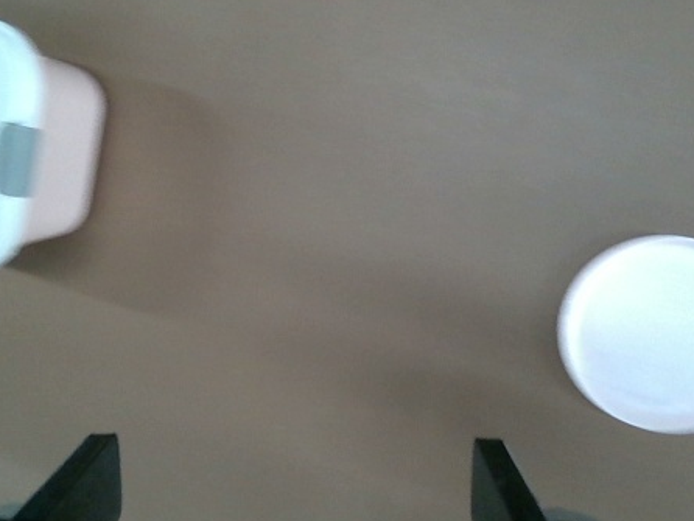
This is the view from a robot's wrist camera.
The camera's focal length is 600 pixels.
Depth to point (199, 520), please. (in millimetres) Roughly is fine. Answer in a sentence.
The distance from the camera to point (199, 520) comes out to 726 mm.
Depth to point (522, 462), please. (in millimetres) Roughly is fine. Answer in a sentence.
The distance from the camera to point (522, 462) comes out to 625 mm.
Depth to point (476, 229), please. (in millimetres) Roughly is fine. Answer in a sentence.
The distance from the camera to point (476, 229) comes out to 605 mm.
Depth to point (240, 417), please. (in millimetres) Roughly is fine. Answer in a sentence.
The distance from the camera to point (240, 417) comes out to 695 mm.
